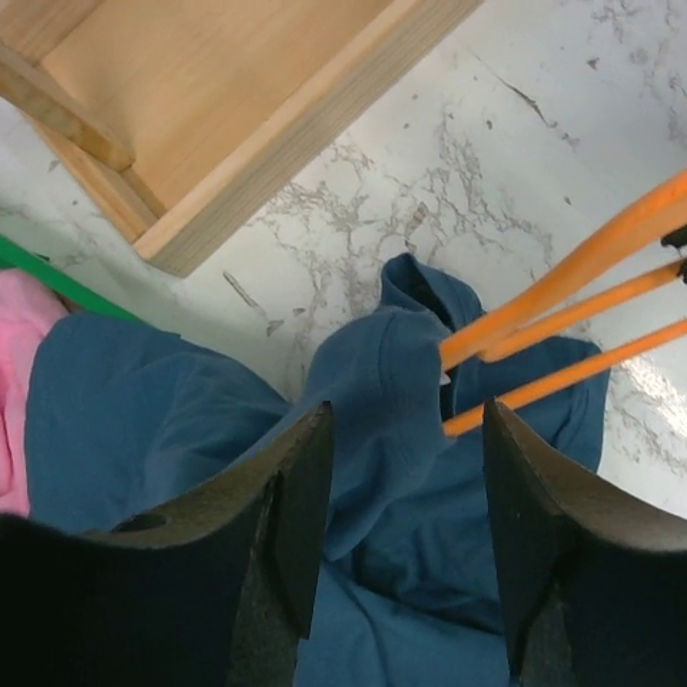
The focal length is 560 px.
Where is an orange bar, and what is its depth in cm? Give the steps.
Position in the image: (649, 282)
Endpoints: (481, 357), (682, 266)
Span in the image = sqrt((682 - 481)^2 + (357 - 266)^2) = 221 px
True span ≈ 7.0 cm
Distance = focal length * true span / span in the image = 560 * 7.0 / 221 = 17.7 cm
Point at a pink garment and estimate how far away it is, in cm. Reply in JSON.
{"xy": [2, 314], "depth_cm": 37.7}
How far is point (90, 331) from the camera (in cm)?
33.9
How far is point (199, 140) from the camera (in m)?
0.42
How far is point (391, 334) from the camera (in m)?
0.16
